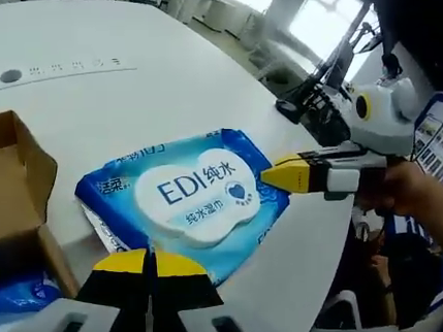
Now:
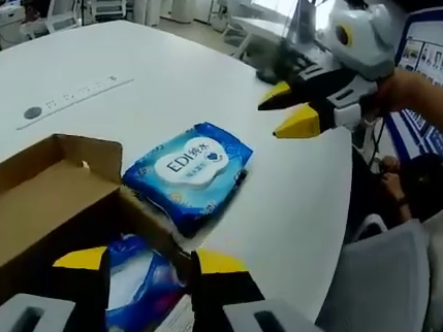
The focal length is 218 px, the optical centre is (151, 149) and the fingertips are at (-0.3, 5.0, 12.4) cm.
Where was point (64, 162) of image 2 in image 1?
[13, 148]
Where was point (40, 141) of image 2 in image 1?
out of view
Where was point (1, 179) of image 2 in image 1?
out of view
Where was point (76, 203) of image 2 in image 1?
out of view
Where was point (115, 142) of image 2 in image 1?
[52, 159]
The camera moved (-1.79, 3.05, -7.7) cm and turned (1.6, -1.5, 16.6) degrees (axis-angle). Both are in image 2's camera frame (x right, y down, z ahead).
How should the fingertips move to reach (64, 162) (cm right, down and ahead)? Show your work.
Match in image 1: (13, 148)
Lens distortion: too large to triangulate
Depth by eye ≈ 28.4 cm
Right of the camera ≈ -12.1 cm
Down from the camera ≈ 1.7 cm
Offset = (right, down, depth) − fingertips = (-12.1, 1.7, 28.4) − (-0.3, 5.0, 12.4) = (-11.8, -3.3, 16.0) cm
Between the fingers? no
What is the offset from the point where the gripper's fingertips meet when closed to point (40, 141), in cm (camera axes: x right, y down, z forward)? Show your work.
Match in image 1: out of view, so can't triangulate
Depth by eye ≈ 27.7 cm
Right of the camera ≈ -15.5 cm
Down from the camera ≈ -1.1 cm
Offset = (right, down, depth) − fingertips = (-15.5, -1.1, 27.7) − (-0.3, 5.0, 12.4) = (-15.2, -6.1, 15.3) cm
Between the fingers? no
